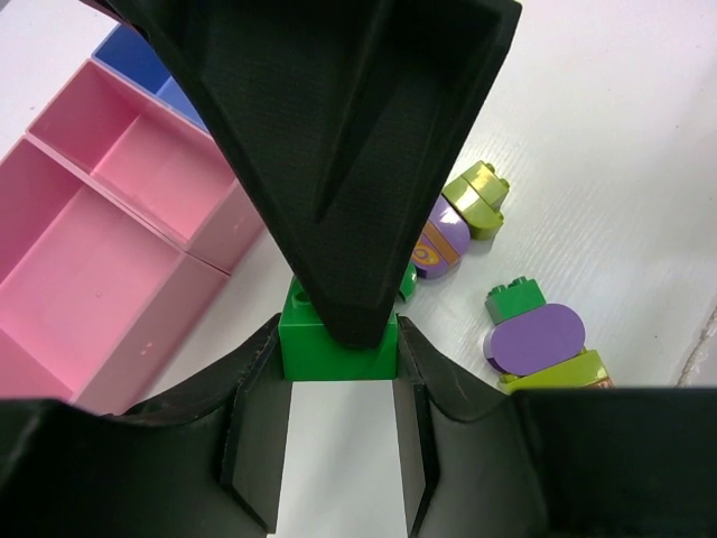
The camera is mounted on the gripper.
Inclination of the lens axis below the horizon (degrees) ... 76 degrees
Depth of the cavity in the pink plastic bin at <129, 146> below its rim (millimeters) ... 70 mm
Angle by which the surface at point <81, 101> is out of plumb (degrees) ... 0 degrees
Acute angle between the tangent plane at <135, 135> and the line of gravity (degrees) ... 86 degrees
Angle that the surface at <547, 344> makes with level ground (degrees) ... 0 degrees
